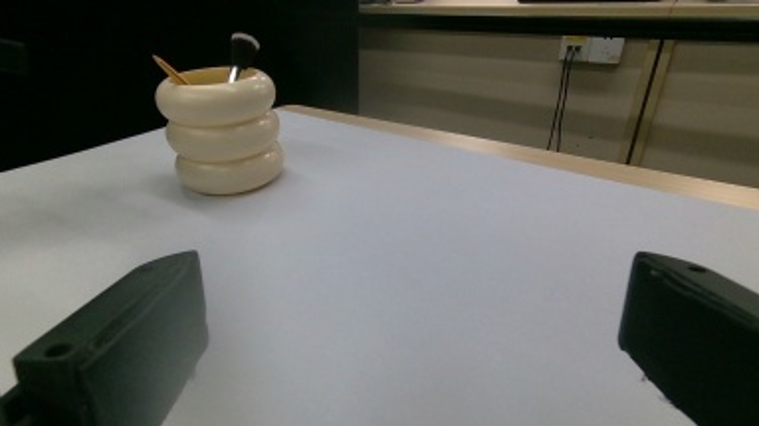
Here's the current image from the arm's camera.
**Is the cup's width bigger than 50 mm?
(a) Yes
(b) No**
(a) Yes

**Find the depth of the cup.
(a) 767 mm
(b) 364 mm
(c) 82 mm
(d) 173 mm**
(b) 364 mm

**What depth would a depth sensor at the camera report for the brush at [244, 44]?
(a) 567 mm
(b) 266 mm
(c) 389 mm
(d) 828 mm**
(c) 389 mm

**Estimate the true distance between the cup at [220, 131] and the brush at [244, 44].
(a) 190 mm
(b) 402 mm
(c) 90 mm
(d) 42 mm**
(c) 90 mm

